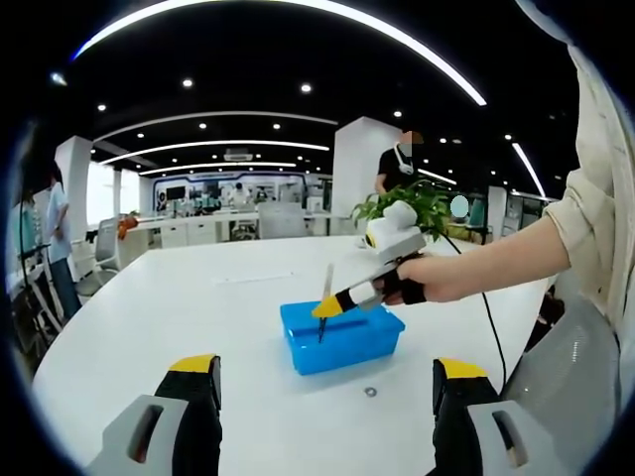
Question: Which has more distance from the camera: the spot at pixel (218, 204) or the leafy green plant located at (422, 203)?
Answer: The spot at pixel (218, 204) is more distant.

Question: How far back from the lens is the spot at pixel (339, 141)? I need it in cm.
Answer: It's 359.0 centimeters away.

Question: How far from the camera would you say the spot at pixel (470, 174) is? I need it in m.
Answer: Roughly 4.036 meters.

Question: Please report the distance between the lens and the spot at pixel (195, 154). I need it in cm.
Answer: Its depth is about 418.2 centimeters.

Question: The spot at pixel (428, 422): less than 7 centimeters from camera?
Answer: no

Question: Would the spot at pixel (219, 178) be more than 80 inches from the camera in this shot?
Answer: yes

